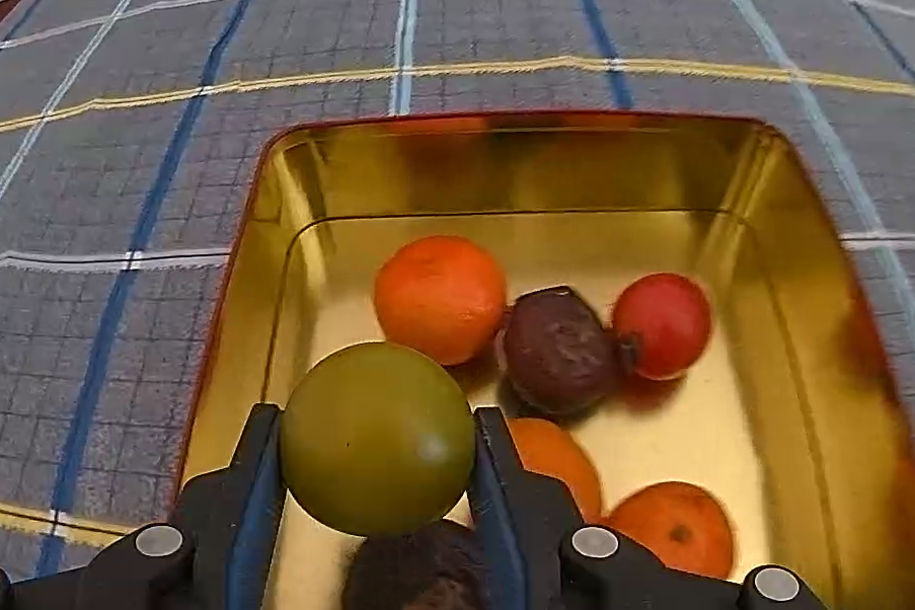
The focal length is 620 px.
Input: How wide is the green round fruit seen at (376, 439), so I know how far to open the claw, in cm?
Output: 3
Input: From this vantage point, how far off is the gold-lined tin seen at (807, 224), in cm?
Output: 16
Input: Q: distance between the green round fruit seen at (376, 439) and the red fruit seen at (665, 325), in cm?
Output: 11
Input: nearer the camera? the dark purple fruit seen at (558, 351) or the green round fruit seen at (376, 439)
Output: green round fruit
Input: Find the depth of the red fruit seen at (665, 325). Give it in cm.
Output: 16
